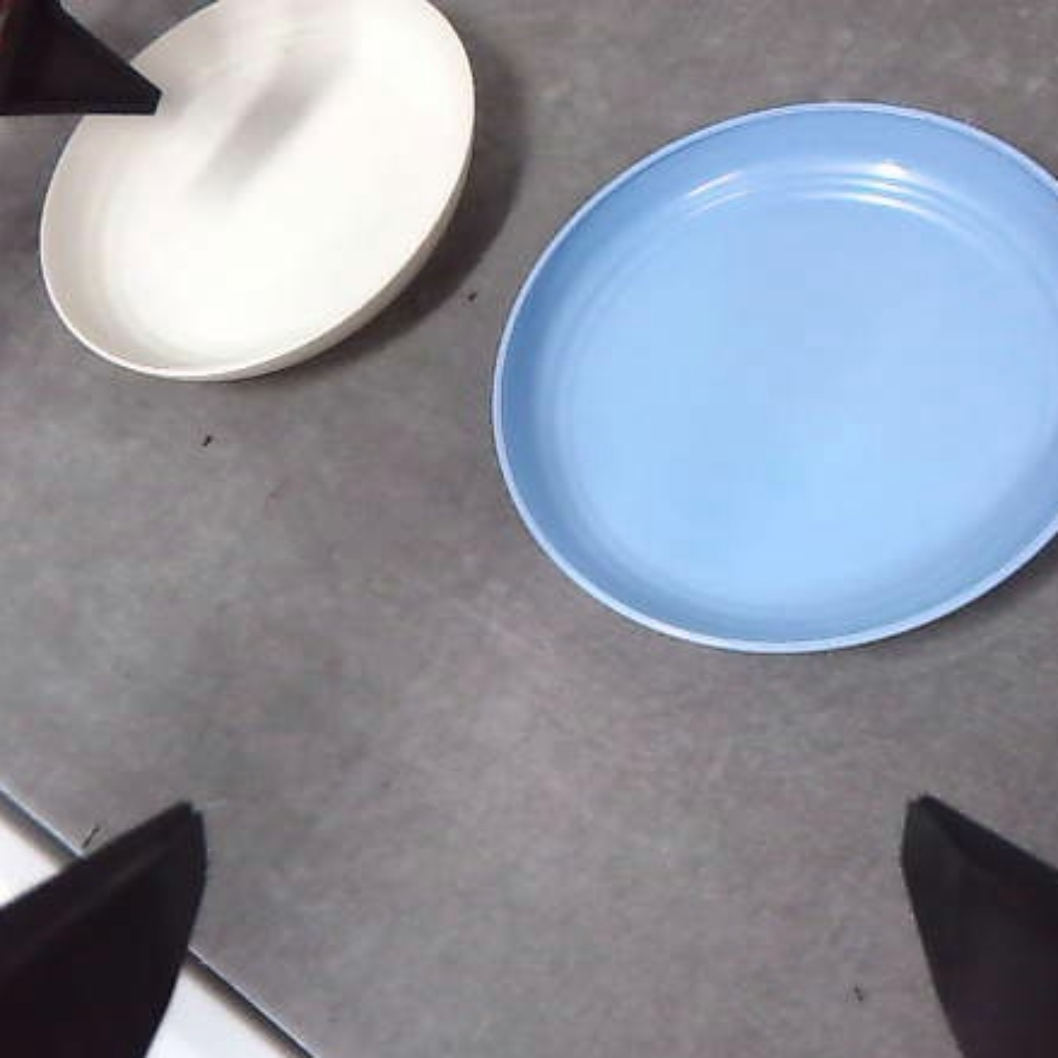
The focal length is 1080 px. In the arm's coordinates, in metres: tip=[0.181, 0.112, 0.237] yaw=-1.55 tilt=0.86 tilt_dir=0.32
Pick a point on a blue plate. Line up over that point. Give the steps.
Blue plate: pixel (810, 386)
Where the gripper would land: (796, 986)
Offset right in the image ≈ 0.023 m
Offset up in the image ≈ 0.189 m
Image right, in the arm's axes = (cos(yaw), sin(yaw)) = (cos(-1.55), sin(-1.55)) = (0.021, -1.000)
Image up, in the arm's axes = (-sin(yaw), cos(yaw)) = (1.000, 0.021)
Move = offset right * image right + offset up * image up = 0.023 * (0.021, -1.000) + 0.189 * (1.000, 0.021) = (0.189, -0.019) m
Target = tip + move = (0.181, 0.112) + (0.189, -0.019) = (0.370, 0.093) m
Length of the move = sqrt(0.189^2 + (-0.019)^2) = 0.190 m
Already lined up (within 0.02 m)? 0.190 >= 0.02, so no
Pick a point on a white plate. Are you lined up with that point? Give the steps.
White plate: pixel (227, 230)
Where the gripper would land: (796, 986)
Offset right in the image ≈ -0.212 m
Offset up in the image ≈ 0.307 m
Image right, in the arm's axes = (cos(yaw), sin(yaw)) = (cos(-1.55), sin(-1.55)) = (0.021, -1.000)
Image up, in the arm's axes = (-sin(yaw), cos(yaw)) = (1.000, 0.021)
Move = offset right * image right + offset up * image up = -0.212 * (0.021, -1.000) + 0.307 * (1.000, 0.021) = (0.303, 0.218) m
Target = tip + move = (0.181, 0.112) + (0.303, 0.218) = (0.484, 0.330) m
Length of the move = sqrt(0.303^2 + 0.218^2) = 0.373 m
Lined up (within 0.02 m)? 0.373 >= 0.02, so no
